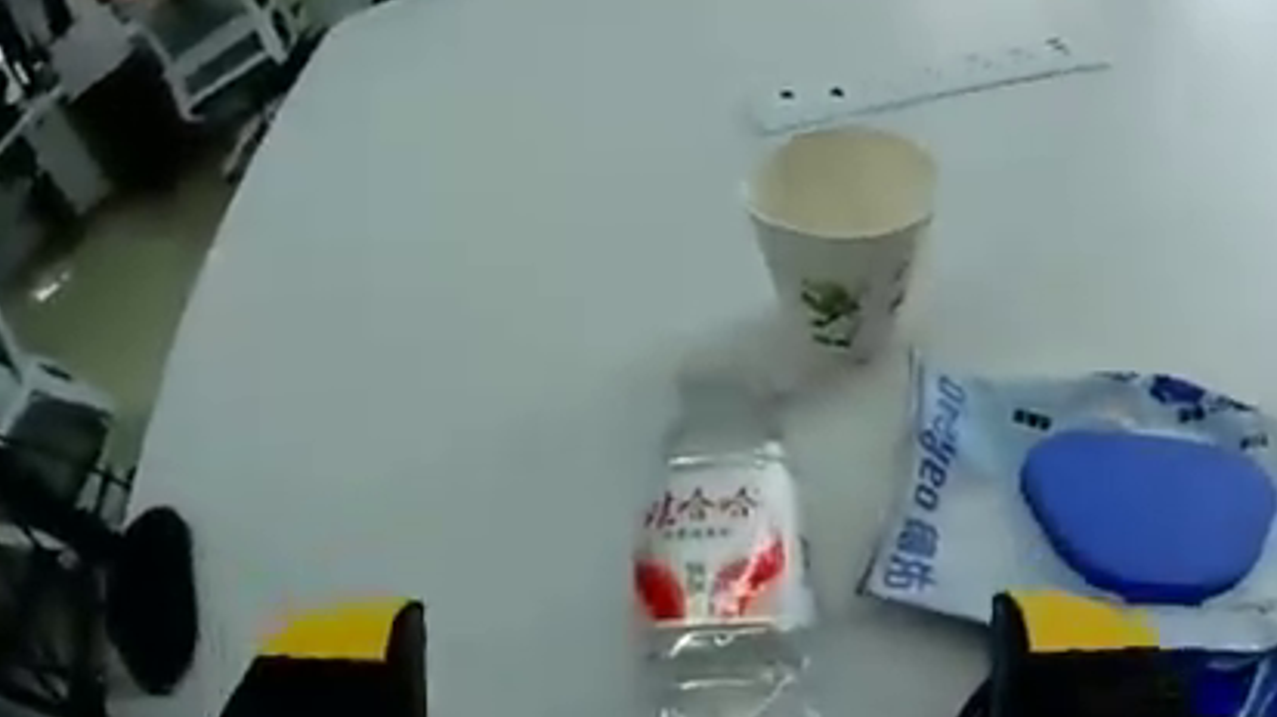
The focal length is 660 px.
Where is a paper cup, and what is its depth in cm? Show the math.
Position in the image: (836, 199)
Edge pixels: (798, 330), (863, 127)
Apparent size = √((863 − 798)² + (330 − 127)²) = 213 px
Physical size ≈ 8.5 cm
Distance = focal length × physical size / apparent size = 660 × 8.5 / 213 = 26.3 cm
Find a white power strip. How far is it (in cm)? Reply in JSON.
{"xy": [802, 100], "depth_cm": 40.9}
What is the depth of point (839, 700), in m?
0.187
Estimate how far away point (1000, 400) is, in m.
0.238
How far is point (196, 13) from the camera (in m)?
1.644
